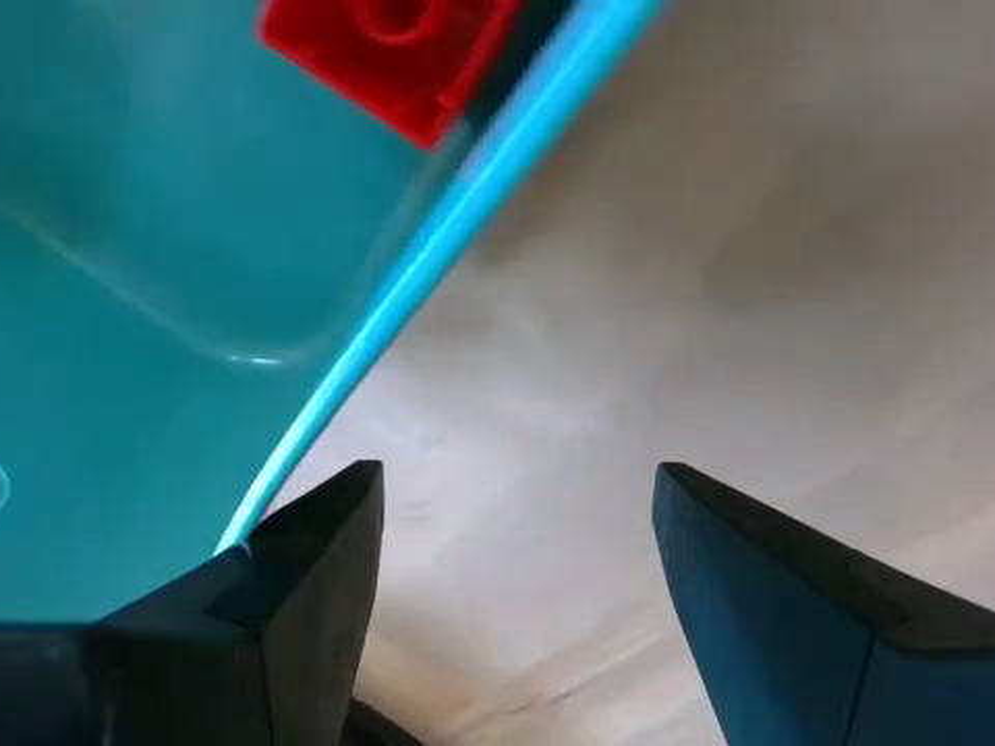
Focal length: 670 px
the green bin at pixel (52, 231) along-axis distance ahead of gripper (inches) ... 2.7
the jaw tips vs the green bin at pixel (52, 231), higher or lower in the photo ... lower
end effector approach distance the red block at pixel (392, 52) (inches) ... 1.3
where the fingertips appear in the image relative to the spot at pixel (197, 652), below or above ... above
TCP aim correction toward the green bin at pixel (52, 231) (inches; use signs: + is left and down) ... [+4.4, -1.3]
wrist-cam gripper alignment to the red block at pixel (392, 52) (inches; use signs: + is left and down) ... [+0.9, -2.7]
